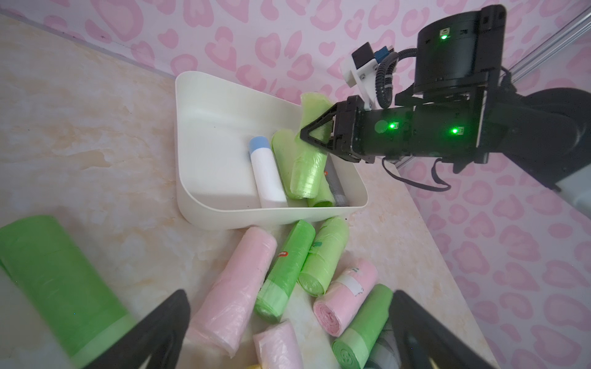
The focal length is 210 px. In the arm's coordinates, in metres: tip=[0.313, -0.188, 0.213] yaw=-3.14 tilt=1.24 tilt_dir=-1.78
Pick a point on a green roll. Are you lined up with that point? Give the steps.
Green roll: pixel (58, 281)
Where the gripper would land if it went straight down: (196, 341)
Error right in the image: about -0.128 m
Error up in the image: about 0.032 m
Image right, in the arm's axes = (cos(yaw), sin(yaw)) = (cos(-3.14), sin(-3.14)) = (-1.000, -0.002)
Image up, in the arm's axes = (-sin(yaw), cos(yaw)) = (0.002, -1.000)
Move = error right * image right + error up * image up = -0.128 * (-1.000, -0.002) + 0.032 * (0.002, -1.000) = (0.128, -0.032) m
New position = tip + move = (0.313, -0.188) + (0.128, -0.032) = (0.441, -0.220) m
Length of the move = sqrt(0.128^2 + (-0.032)^2) = 0.132 m
Lined up (within 0.02 m)? 0.132 >= 0.02, so no
